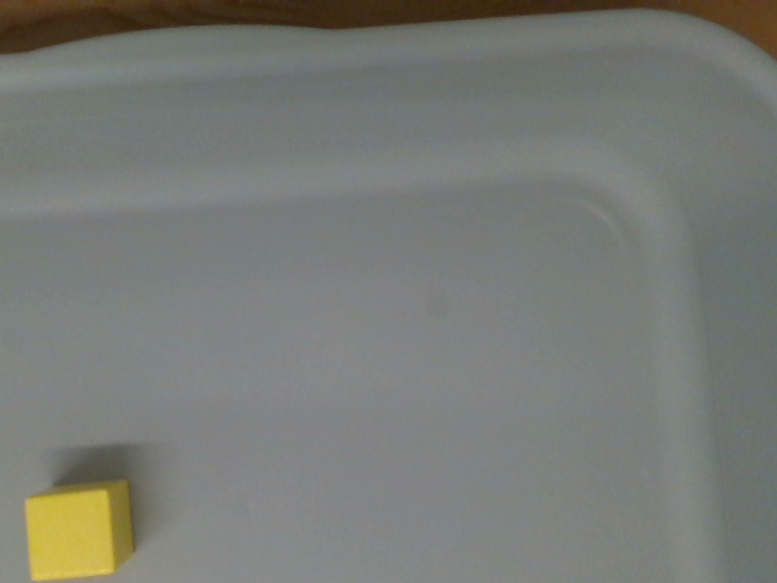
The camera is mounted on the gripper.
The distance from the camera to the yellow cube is 18 in.
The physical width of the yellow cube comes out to 2 in.
